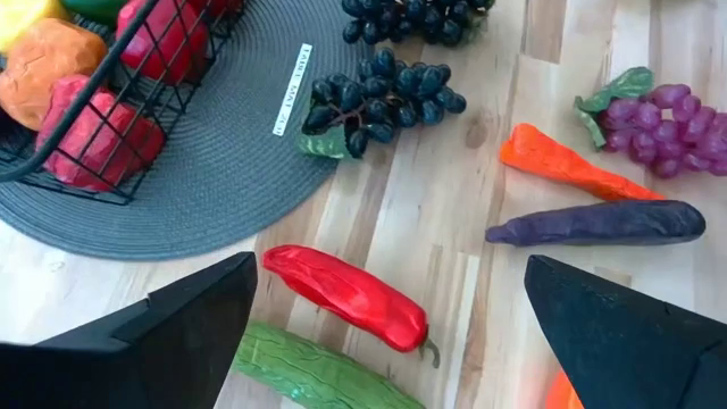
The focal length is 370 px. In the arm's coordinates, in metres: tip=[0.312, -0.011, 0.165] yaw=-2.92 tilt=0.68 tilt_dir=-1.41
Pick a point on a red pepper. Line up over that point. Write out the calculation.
Red pepper: pixel (345, 298)
Spot straight below the gripper: (370, 307)
Offset right in the picture: about -0.016 m
Offset up in the picture: about 0.006 m
Picture right, in the arm's axes = (cos(yaw), sin(yaw)) = (cos(-2.92), sin(-2.92)) = (-0.976, -0.220)
Picture up, in the arm's axes = (-sin(yaw), cos(yaw)) = (0.220, -0.976)
Move = offset right * picture right + offset up * picture up = -0.016 * (-0.976, -0.220) + 0.006 * (0.220, -0.976) = (0.017, -0.002) m
New position = tip + move = (0.312, -0.011) + (0.017, -0.002) = (0.329, -0.013) m
Length of the move = sqrt(0.017^2 + (-0.002)^2) = 0.017 m
Lined up to begin with (within 0.02 m)? 0.017 < 0.02, so yes
